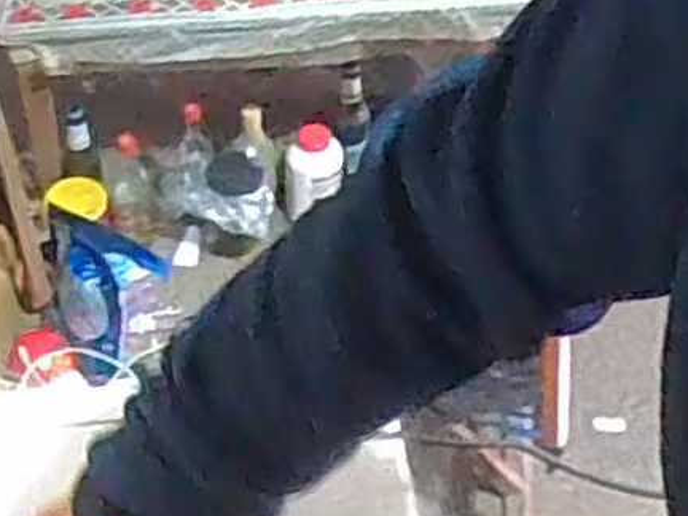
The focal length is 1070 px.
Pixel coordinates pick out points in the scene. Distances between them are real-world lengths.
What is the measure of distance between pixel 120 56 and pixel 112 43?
27 mm

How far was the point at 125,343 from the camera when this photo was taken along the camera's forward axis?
1.661m

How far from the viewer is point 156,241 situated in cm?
178.1

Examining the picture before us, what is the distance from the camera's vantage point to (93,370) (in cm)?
141.6

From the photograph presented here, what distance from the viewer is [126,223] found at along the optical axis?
68.46 inches

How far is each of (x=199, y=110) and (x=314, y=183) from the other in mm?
238

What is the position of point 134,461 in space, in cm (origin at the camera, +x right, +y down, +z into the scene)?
(-9.3, 9.0, 47.6)

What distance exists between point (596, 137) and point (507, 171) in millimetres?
31

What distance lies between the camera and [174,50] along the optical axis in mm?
1560

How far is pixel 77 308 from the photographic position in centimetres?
161.1

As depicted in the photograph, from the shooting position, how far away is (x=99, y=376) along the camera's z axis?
1412 mm

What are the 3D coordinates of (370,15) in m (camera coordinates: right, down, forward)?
(0.037, -0.356, 1.576)

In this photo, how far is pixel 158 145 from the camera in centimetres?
175.9

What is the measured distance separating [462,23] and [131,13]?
1.596 feet

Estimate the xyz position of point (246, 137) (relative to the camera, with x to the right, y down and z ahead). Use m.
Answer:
(-0.167, -0.203, 1.810)

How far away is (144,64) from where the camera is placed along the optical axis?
1.568m

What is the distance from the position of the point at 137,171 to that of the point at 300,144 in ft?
0.917
